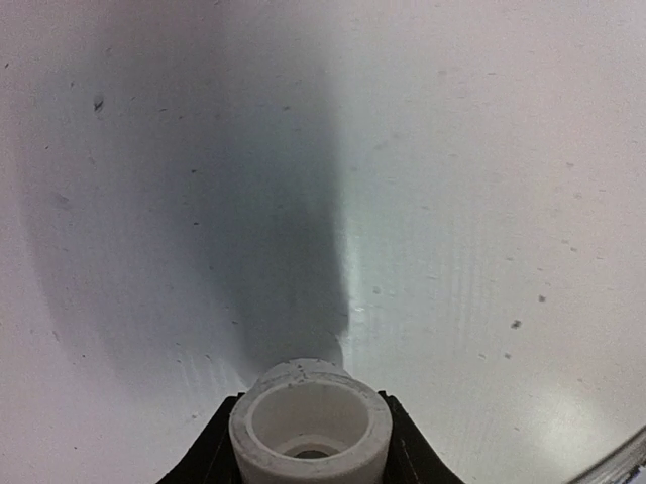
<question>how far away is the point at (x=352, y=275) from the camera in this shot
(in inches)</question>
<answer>4.5</answer>
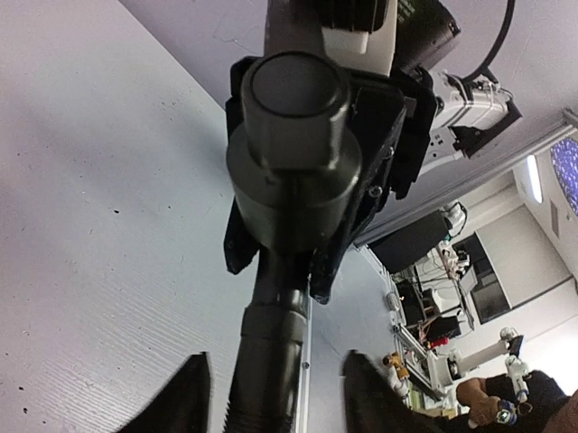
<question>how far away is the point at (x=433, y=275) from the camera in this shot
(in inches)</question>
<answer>114.9</answer>
